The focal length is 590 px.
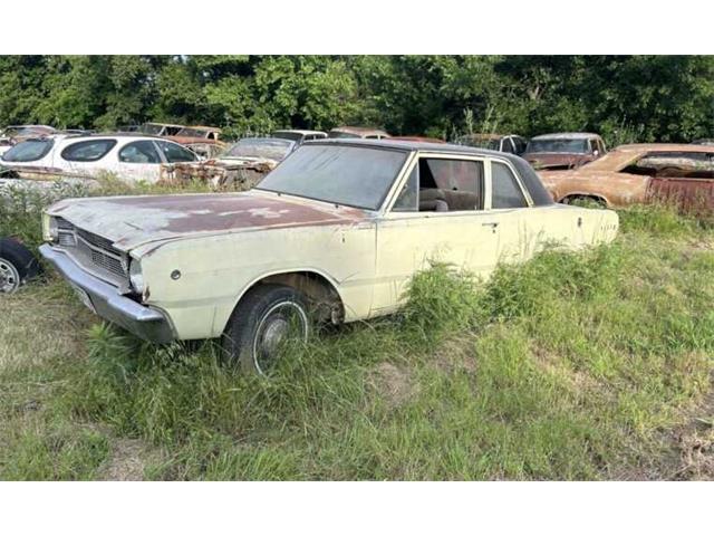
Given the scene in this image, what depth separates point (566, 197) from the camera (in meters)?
8.67

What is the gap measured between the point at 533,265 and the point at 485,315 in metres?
0.71

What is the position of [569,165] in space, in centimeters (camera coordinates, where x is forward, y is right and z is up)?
(1251, 451, 217)

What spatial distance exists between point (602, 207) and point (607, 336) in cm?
429

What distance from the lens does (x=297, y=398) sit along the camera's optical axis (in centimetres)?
339

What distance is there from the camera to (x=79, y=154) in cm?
905

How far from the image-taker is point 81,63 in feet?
92.2

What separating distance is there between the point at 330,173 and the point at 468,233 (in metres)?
1.17

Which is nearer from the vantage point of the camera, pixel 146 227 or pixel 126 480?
pixel 126 480

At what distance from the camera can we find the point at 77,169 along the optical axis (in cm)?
866

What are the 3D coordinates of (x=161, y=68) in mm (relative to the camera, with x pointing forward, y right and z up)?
(27219, -9038, 9192)

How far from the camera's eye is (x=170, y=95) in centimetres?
2620

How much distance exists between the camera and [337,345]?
3.91 metres

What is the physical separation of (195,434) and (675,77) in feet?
62.4

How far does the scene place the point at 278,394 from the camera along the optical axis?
3.40 m

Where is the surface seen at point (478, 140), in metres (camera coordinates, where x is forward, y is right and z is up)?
(12.24, 2.51, 2.65)

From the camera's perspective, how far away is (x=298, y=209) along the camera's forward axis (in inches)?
163

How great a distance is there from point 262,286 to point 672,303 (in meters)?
3.88

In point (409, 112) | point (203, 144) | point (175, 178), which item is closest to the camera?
point (175, 178)

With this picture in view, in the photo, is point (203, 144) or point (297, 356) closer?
point (297, 356)

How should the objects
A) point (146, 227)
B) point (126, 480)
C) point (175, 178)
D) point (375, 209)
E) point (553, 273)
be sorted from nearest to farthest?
point (126, 480), point (146, 227), point (375, 209), point (553, 273), point (175, 178)

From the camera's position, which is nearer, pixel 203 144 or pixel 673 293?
pixel 673 293

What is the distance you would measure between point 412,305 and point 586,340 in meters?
1.42
